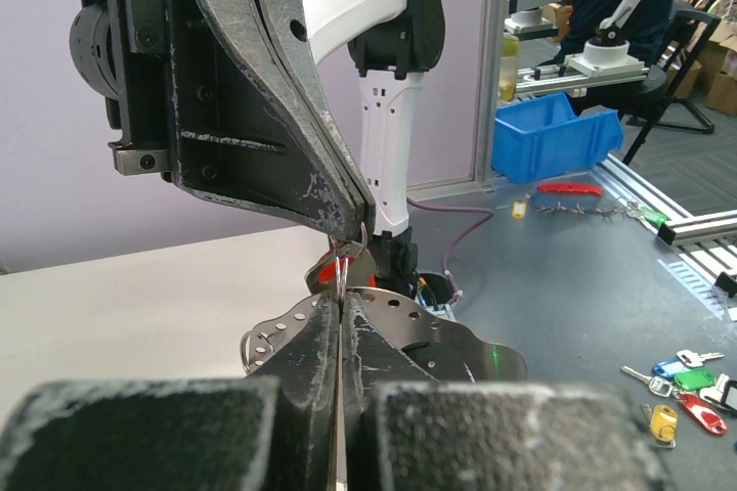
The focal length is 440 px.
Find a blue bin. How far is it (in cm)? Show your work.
Position in the image: (553, 143)
Opposite edges: (494, 149), (618, 120)
Span in pixels = √((618 − 494)² + (149 − 120)²) = 127 px
True span ≈ 23.7 cm
Depth = focal length × true span ÷ span in pixels = 440 × 23.7 ÷ 127 = 82.1 cm
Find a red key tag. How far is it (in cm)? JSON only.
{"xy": [692, 403], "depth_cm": 48.9}
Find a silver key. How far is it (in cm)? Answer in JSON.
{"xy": [661, 388], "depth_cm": 50.9}
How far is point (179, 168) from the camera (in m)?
0.169
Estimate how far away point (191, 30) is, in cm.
15.3
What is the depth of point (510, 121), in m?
0.943
